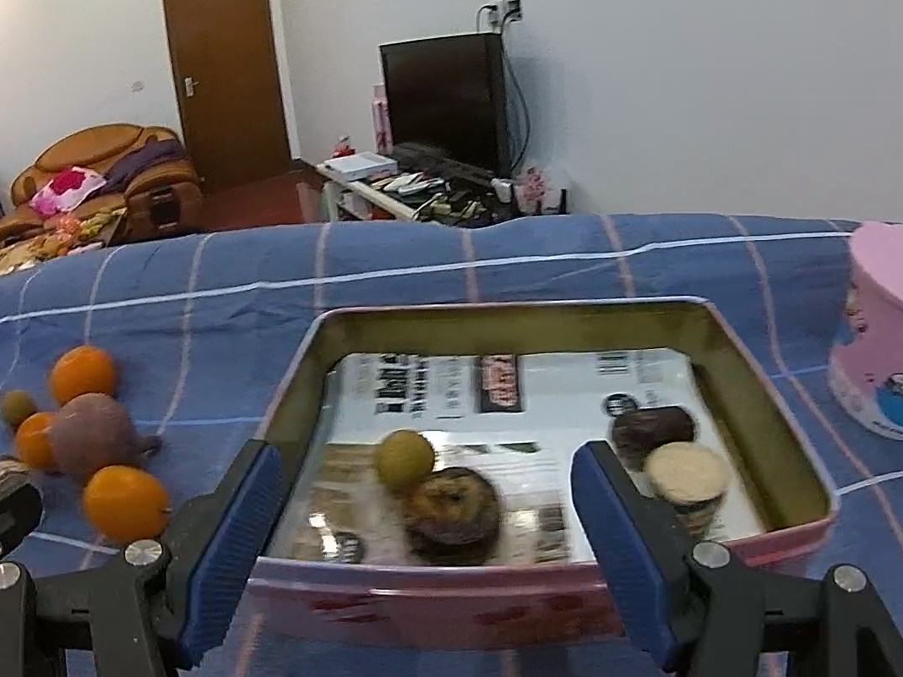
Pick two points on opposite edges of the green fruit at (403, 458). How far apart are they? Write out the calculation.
Physical size ≈ 2.7 cm
Edge pixels: (377, 480), (428, 440)
Apparent size = sqrt((428 - 377)^2 + (480 - 440)^2) = 65 px
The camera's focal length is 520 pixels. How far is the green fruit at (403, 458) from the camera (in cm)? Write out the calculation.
Depth = focal length * physical size / apparent size = 520 * 2.7 / 65 = 21.6 cm
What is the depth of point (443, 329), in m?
0.26
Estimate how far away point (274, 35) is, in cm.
381.8
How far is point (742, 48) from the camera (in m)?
0.82
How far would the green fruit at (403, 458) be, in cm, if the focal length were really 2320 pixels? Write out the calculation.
Depth = focal length * physical size / apparent size = 2320 * 2.7 / 65 = 96.4 cm
